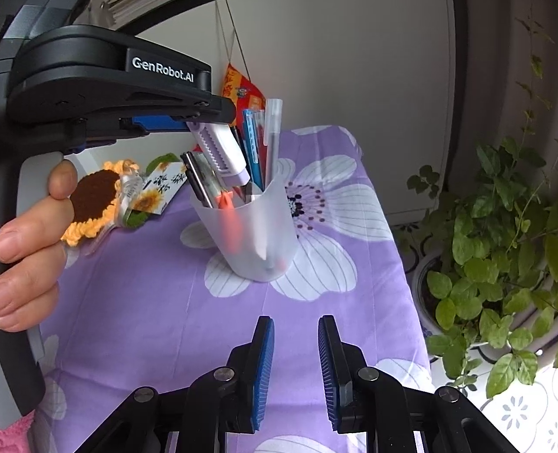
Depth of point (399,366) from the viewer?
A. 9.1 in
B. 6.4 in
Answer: B.
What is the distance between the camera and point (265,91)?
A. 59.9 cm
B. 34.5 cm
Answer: A.
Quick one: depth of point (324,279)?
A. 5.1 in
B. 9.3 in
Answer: B.
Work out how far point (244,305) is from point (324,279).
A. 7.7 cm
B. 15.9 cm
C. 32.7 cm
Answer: A.
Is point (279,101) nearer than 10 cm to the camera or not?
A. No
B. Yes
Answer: A.
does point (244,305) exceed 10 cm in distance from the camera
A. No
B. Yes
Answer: B.
